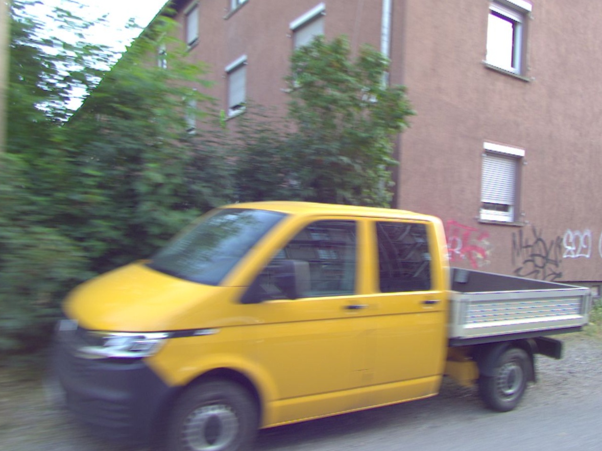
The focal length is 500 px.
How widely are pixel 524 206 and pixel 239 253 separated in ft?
27.7

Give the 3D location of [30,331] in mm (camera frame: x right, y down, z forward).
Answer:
(-2755, 1035, 4942)

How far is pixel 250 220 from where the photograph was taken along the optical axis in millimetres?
3850

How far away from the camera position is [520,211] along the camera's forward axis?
10354 mm

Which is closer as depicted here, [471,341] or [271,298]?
[271,298]

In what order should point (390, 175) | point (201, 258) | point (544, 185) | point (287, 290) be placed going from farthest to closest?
point (544, 185)
point (390, 175)
point (201, 258)
point (287, 290)

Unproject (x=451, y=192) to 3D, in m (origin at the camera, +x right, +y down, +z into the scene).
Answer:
(2.68, -0.55, 9.15)

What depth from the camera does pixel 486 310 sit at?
487cm

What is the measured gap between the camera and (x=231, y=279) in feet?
11.3

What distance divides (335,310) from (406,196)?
499 cm

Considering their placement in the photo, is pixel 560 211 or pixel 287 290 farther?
pixel 560 211

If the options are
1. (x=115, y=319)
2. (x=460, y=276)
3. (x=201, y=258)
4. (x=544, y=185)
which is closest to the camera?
(x=115, y=319)

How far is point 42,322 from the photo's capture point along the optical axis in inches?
198

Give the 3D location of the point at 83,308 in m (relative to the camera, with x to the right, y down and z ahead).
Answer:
(-1.52, 0.55, 3.41)

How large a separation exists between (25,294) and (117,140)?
217cm

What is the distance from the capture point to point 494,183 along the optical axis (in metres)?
10.1

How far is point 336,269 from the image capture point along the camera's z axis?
4.09 m

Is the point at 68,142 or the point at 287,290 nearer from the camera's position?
the point at 287,290

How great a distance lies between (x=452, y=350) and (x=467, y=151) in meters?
5.10

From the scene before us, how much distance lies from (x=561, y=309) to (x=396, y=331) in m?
2.48

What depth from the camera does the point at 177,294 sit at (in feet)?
10.8

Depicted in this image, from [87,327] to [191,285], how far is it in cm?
78

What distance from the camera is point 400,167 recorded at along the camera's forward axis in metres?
8.50
